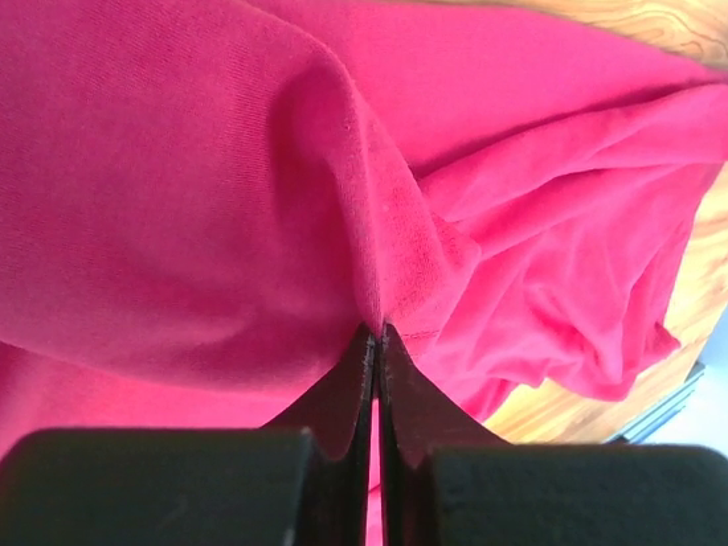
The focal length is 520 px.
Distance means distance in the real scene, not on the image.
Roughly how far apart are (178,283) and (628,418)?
22.27 inches

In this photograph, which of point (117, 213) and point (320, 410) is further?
point (117, 213)

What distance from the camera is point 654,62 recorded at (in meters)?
0.23

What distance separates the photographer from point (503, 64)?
177 millimetres

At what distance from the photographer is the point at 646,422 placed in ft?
2.03

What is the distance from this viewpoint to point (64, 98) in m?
0.10

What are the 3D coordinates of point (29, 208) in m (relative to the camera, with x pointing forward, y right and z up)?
(0.108, -0.069, 0.013)

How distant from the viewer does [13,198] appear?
0.10 metres

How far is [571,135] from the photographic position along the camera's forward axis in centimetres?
20.8

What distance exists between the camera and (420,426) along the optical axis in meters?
0.08

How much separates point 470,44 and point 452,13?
0.01 meters

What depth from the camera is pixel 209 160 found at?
126mm

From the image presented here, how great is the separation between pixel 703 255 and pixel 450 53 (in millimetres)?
394

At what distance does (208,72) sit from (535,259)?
0.592 feet

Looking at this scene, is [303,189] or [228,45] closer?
[228,45]

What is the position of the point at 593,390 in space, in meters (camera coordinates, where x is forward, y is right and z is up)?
(0.357, 0.161, -0.083)

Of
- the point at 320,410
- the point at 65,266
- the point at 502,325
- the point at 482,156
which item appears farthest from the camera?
the point at 502,325

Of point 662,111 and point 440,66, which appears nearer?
point 440,66

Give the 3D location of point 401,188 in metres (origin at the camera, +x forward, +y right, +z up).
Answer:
(0.148, 0.011, 0.024)

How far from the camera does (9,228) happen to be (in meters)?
0.11

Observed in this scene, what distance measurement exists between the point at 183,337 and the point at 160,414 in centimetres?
3.8

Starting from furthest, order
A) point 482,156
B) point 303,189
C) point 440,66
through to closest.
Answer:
point 482,156 > point 440,66 > point 303,189
